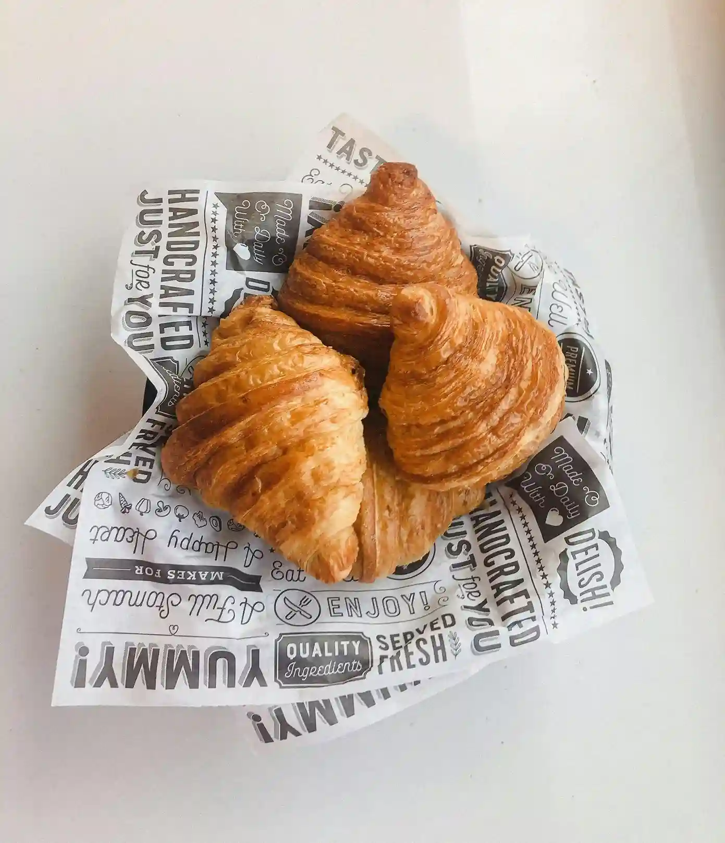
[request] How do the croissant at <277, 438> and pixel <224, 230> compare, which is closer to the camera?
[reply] The croissant at <277, 438>
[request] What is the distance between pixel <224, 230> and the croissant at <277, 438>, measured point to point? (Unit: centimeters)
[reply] About 13.3 centimeters
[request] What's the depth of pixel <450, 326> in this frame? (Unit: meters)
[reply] About 0.446 meters
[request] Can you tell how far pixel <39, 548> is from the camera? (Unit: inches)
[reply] About 20.1 inches
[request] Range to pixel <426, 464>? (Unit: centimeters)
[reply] About 47.1 centimeters
